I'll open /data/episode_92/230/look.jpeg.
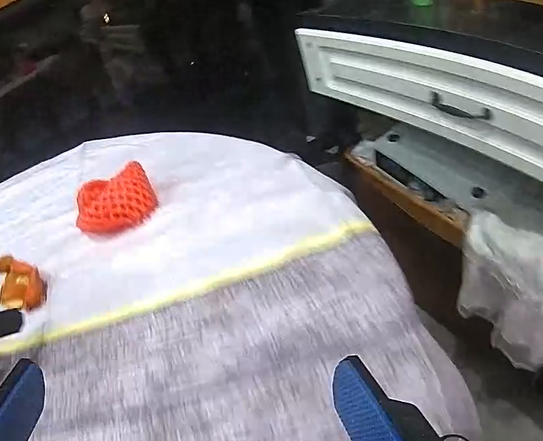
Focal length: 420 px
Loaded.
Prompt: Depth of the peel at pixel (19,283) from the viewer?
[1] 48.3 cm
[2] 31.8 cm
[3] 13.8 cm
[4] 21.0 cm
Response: 2

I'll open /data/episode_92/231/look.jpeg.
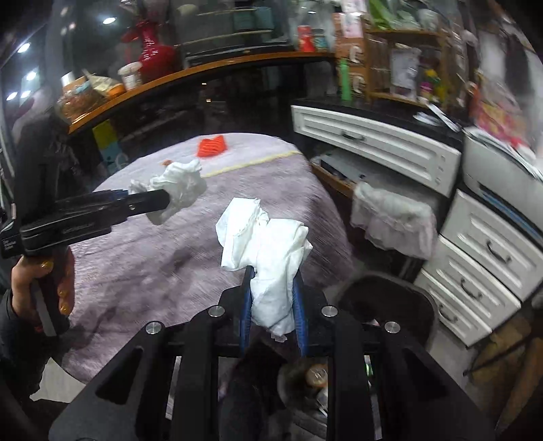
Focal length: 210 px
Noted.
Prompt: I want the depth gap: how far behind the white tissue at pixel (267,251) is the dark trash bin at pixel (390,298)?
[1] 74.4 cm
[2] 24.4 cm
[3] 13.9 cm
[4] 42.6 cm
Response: 2

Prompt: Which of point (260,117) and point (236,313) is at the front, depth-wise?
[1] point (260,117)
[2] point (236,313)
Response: 2

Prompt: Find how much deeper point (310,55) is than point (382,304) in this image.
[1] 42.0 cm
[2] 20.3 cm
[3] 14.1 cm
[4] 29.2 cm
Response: 1

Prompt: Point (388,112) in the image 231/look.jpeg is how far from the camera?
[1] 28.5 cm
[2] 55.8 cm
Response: 2

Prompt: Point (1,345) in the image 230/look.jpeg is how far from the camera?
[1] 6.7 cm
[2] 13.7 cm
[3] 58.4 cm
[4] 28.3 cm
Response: 4

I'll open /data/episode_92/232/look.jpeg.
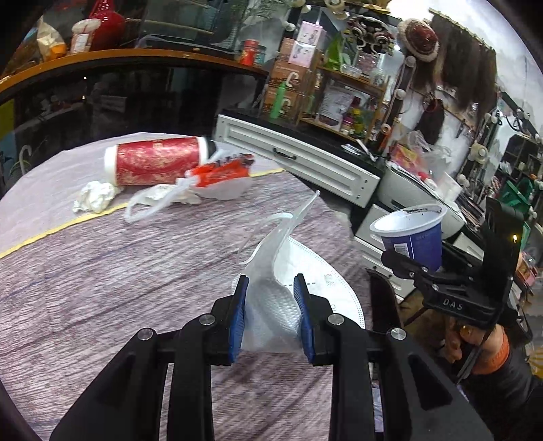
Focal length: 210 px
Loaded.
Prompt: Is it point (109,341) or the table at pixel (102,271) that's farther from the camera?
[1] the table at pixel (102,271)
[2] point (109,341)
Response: 1

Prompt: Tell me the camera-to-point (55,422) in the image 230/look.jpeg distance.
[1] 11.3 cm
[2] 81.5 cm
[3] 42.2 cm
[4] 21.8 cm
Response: 4

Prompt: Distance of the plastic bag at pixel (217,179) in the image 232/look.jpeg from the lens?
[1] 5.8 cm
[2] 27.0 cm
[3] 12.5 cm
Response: 2

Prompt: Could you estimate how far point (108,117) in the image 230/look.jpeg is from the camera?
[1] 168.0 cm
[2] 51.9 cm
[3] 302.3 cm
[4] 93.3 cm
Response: 1

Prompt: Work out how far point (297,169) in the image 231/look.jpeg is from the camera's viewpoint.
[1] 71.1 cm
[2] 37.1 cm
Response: 2

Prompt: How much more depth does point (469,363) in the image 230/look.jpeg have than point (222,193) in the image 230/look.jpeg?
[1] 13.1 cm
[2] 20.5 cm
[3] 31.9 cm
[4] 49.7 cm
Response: 4

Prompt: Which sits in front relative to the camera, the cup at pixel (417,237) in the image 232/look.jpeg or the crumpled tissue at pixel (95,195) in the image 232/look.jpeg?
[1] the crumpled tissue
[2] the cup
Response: 2

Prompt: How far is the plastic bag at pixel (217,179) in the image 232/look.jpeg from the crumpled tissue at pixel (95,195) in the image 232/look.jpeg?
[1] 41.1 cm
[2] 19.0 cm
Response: 2

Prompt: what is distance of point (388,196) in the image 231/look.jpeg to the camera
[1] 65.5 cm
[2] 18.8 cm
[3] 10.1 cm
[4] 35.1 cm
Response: 1

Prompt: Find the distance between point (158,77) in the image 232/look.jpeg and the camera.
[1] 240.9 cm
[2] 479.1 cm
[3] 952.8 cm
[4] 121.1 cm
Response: 4

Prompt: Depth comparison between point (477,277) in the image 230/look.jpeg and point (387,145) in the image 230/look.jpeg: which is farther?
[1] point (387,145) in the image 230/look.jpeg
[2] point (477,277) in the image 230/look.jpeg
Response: 1

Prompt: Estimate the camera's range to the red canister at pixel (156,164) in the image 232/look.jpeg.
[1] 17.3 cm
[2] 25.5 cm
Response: 2

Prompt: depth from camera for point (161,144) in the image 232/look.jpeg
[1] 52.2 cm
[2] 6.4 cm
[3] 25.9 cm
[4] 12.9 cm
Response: 3

